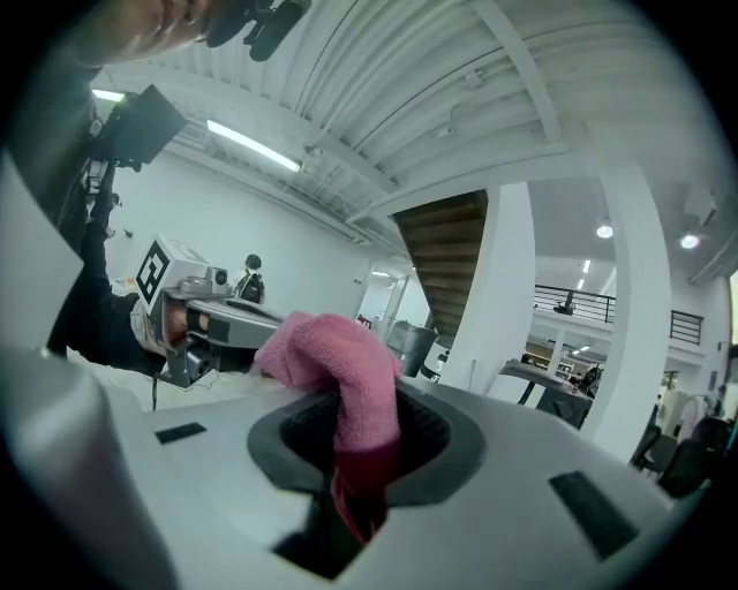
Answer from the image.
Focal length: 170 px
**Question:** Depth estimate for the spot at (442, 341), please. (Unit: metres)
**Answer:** The spot at (442, 341) sits 1.897 metres from the camera.

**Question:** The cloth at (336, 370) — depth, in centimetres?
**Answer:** From the lens, the cloth at (336, 370) is about 7.8 centimetres away.

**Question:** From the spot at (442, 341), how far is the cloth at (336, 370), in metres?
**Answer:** Measured in 3D, the distance from the spot at (442, 341) to the cloth at (336, 370) is 2.102 metres.

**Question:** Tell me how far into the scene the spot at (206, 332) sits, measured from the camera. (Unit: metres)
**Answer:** From the lens, the spot at (206, 332) is about 0.118 metres away.

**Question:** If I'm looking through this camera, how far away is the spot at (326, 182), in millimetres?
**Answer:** The spot at (326, 182) has a depth from the camera of 2366 millimetres.

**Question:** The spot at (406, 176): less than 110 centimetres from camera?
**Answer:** no

